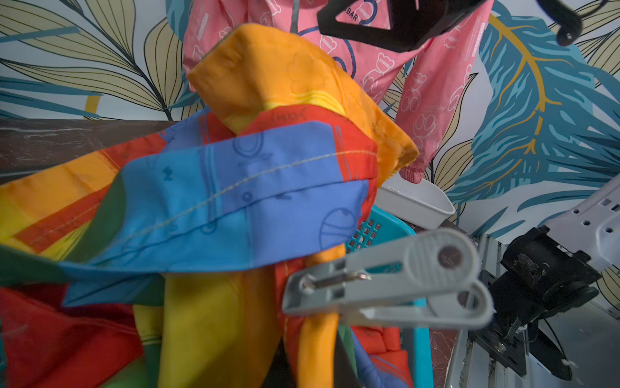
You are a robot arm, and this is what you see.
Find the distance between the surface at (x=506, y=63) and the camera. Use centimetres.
52.7 centimetres
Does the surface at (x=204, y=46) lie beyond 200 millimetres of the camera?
yes
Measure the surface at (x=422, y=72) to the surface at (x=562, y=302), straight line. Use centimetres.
38.5 centimetres
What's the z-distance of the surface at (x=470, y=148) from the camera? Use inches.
24.0 inches
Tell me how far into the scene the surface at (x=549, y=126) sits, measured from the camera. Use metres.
0.504 metres
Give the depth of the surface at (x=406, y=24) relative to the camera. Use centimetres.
17.6 centimetres
